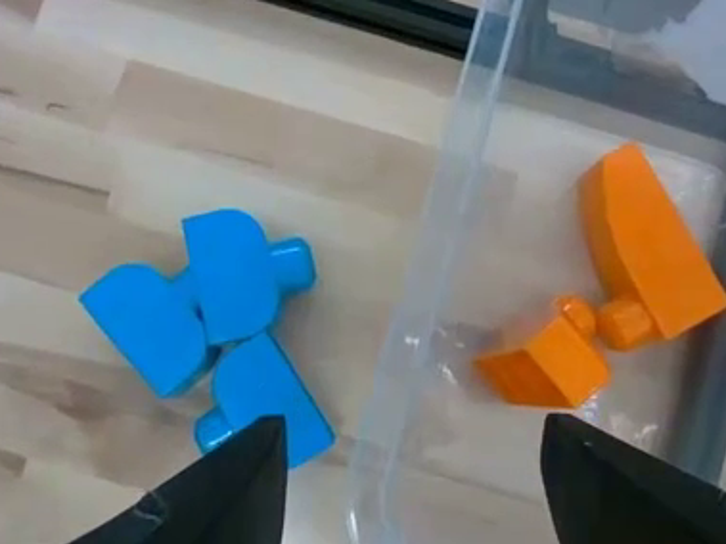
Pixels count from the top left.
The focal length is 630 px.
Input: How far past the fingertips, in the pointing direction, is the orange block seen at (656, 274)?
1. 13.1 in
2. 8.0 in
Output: 2.
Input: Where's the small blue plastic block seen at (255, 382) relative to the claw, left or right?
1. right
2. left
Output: 2.
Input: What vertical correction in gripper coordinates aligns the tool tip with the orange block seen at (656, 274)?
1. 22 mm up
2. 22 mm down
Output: 2.
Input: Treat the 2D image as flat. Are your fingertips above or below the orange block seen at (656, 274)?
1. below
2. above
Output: 1.
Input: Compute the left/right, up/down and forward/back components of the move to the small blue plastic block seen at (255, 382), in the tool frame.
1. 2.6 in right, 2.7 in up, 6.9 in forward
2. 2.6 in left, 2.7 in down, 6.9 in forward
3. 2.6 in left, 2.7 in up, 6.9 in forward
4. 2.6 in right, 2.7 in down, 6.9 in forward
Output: 2.
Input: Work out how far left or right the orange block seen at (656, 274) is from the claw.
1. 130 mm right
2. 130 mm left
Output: 1.
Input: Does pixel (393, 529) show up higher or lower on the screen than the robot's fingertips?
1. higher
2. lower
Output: 2.
